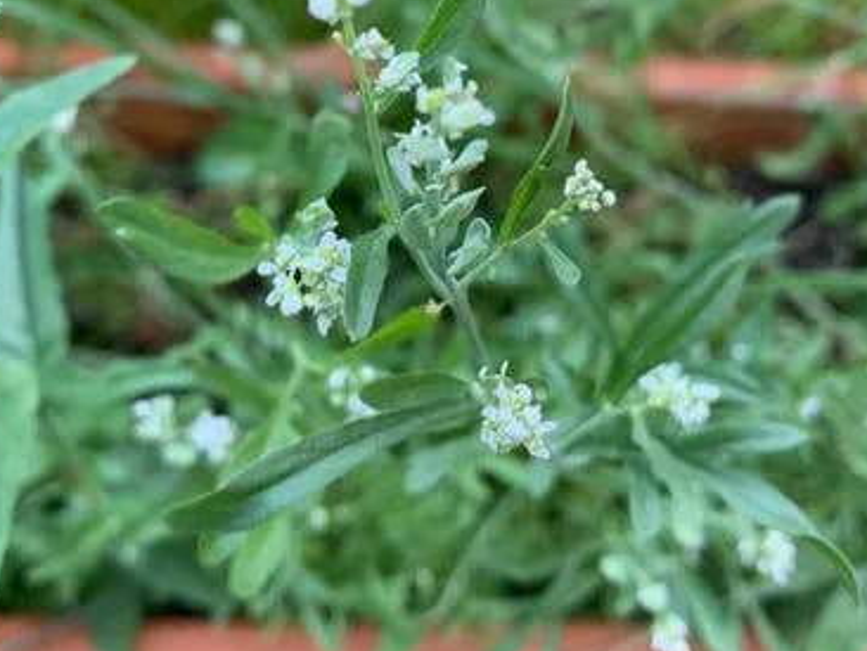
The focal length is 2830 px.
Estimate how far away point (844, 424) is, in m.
0.644
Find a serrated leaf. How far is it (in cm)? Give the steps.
Position in the image: (323, 460)
Edges: (176, 526), (465, 391)
Apparent size = sqrt((465 - 176)**2 + (526 - 391)**2) = 319 px
Physical size ~ 5.8 cm
Depth = focal length * physical size / apparent size = 2830 * 5.8 / 319 = 51.5 cm
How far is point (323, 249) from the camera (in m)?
0.476
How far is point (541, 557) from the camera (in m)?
0.678
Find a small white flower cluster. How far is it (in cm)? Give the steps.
Position in the image: (309, 268)
Edges: (318, 200), (320, 334)
Apparent size = sqrt((320 - 318)**2 + (334 - 200)**2) = 134 px
Physical size ~ 2.3 cm
Depth = focal length * physical size / apparent size = 2830 * 2.3 / 134 = 48.6 cm
